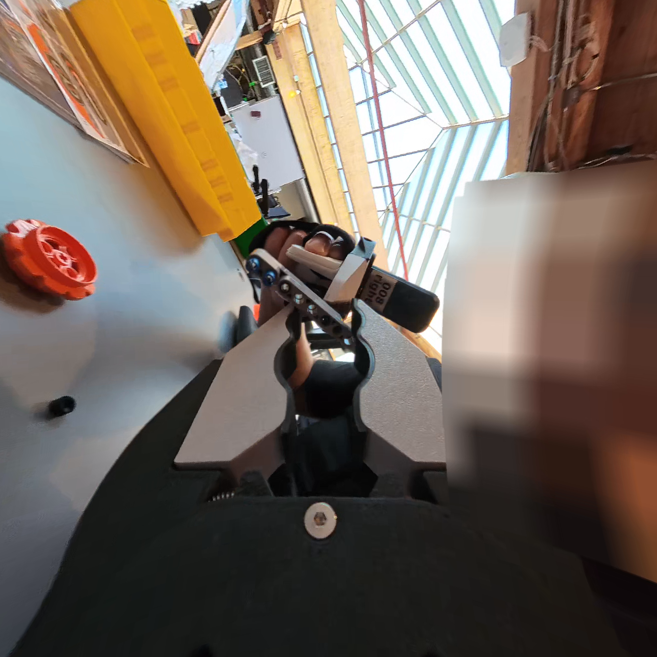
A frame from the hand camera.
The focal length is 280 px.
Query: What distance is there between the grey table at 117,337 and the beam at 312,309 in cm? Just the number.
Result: 12.6
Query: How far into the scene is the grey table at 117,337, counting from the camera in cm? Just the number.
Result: 16.6
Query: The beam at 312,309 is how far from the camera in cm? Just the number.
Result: 12.8
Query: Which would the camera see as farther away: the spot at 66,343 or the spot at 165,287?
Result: spot at 165,287
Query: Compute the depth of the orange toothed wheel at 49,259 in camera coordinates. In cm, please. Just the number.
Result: 12.3
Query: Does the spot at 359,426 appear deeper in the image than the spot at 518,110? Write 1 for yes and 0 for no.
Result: 0
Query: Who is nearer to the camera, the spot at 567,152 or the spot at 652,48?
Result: spot at 652,48
